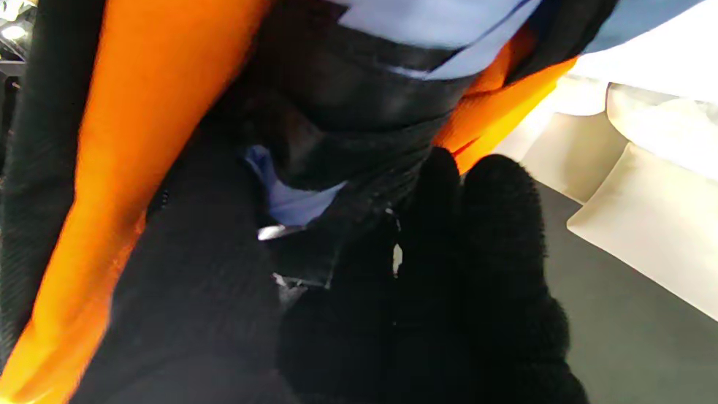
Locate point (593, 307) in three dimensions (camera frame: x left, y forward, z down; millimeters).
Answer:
(-310, 539, 140)

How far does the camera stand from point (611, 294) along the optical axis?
0.534m

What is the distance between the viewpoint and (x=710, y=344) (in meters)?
0.462

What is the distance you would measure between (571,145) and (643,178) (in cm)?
11.1

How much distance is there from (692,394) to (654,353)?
0.170ft

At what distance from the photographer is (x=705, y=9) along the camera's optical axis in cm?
24.3

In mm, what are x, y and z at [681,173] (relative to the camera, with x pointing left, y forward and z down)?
(-417, 529, -37)

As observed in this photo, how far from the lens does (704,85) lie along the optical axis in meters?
0.323

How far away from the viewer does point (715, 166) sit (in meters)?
0.497

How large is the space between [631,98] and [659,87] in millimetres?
242

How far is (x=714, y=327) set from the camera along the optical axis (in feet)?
1.527

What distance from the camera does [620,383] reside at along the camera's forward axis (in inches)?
19.42

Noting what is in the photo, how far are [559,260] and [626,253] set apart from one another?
0.080 metres

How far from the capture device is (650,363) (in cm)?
48.6

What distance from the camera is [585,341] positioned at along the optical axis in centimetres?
52.8

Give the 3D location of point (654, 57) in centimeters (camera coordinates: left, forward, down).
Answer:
(-23.4, 32.4, -11.5)
